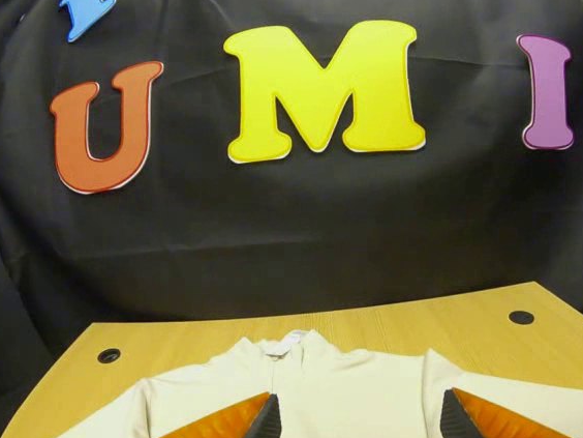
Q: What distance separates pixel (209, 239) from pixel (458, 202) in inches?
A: 19.5 inches or so.
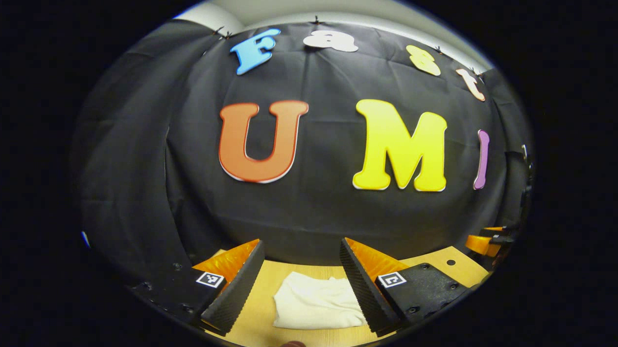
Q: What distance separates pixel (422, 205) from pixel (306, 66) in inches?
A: 27.1 inches or so.
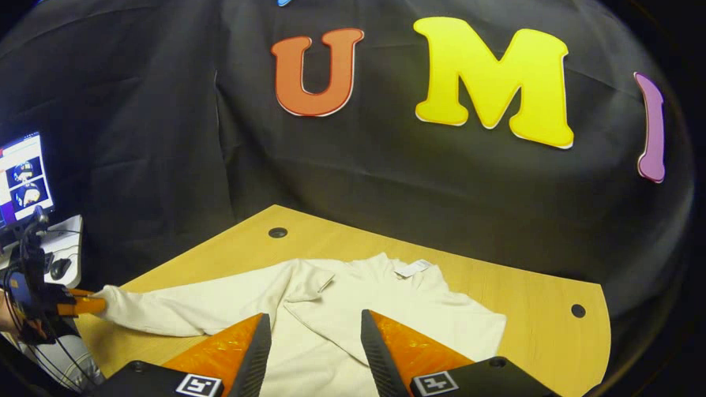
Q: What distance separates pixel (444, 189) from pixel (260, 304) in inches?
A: 19.7 inches or so.
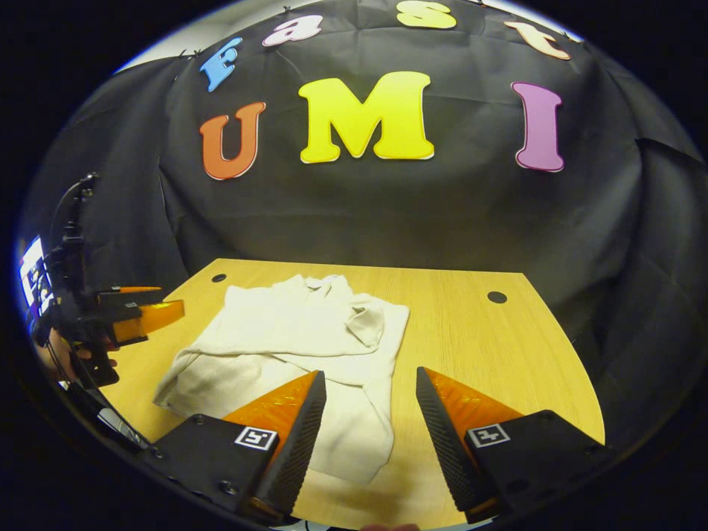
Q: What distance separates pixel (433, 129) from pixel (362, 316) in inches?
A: 21.0 inches or so.
